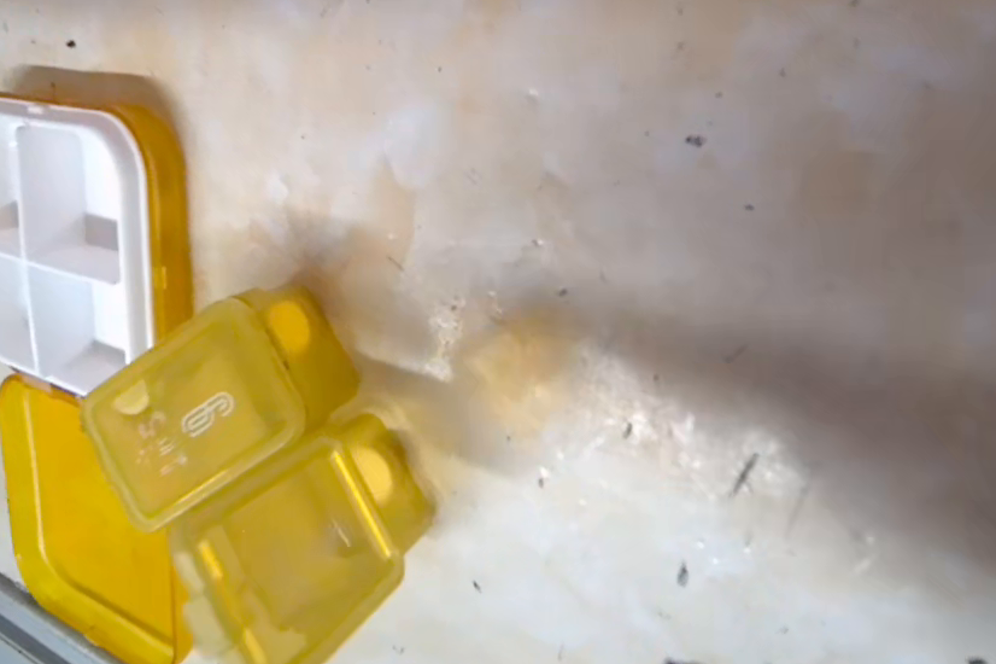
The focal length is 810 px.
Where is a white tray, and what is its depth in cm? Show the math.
Location: (52, 167)
Edges: (48, 105), (64, 389)
Size in the image = √((64 − 48)² + (389 − 105)²) = 284 px
Actual size ≈ 6.3 cm
Distance = focal length × actual size ÷ size in the image = 810 × 6.3 ÷ 284 = 18.0 cm
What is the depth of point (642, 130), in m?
0.13
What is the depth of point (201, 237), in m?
0.19
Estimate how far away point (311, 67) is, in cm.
16.0
